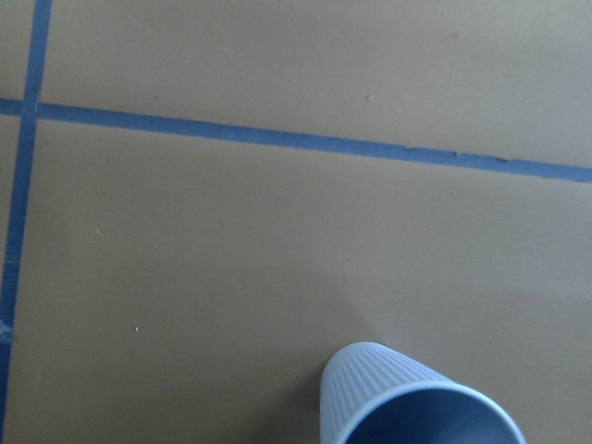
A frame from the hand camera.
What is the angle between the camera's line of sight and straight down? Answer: ~4 degrees
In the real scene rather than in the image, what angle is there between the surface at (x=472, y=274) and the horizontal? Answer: ~0 degrees
